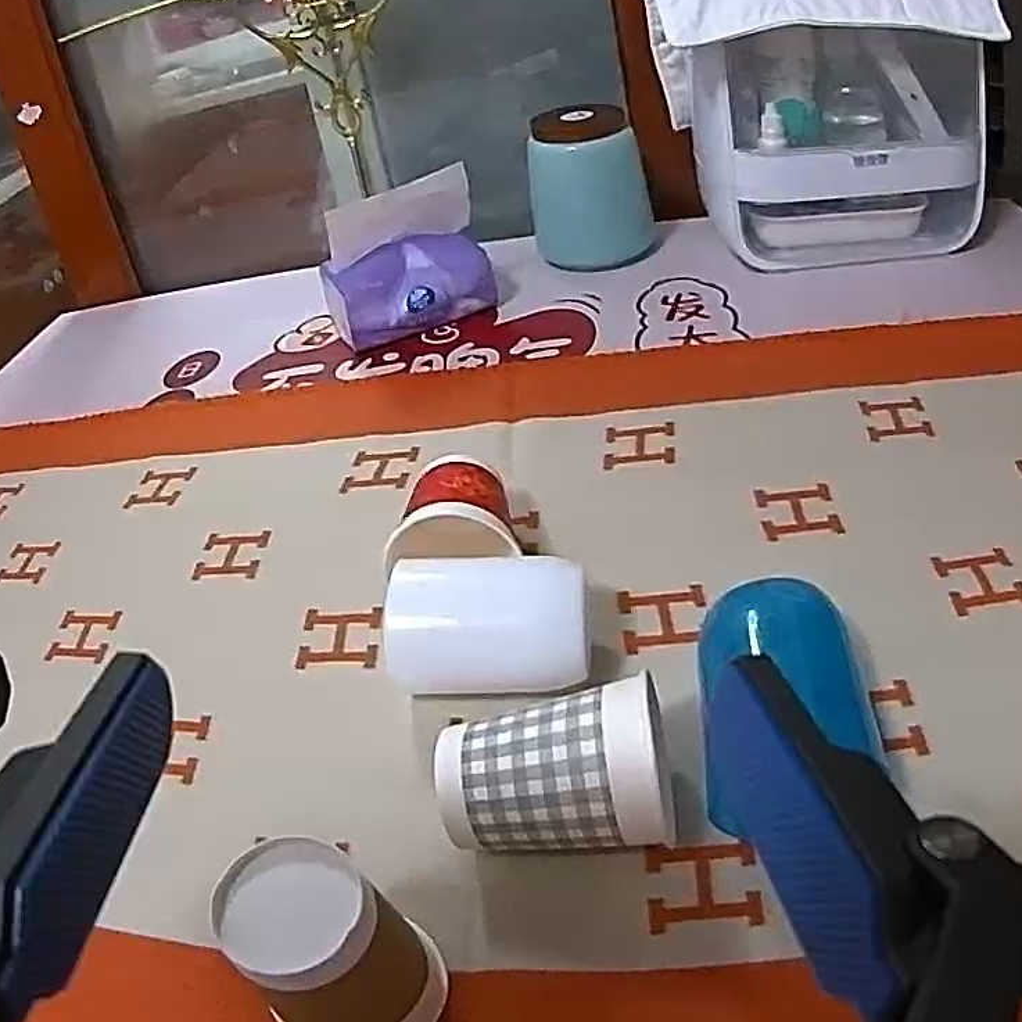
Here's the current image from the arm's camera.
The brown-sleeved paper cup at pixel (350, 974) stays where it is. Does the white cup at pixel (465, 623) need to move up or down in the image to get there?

down

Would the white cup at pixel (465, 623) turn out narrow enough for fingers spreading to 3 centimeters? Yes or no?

no

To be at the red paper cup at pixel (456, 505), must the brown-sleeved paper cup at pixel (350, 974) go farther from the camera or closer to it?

farther

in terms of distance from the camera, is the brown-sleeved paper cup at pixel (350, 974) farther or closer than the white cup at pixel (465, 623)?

closer

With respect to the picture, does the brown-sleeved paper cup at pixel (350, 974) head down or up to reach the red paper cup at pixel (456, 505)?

up

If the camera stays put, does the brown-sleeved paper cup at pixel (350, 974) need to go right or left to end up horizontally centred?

right

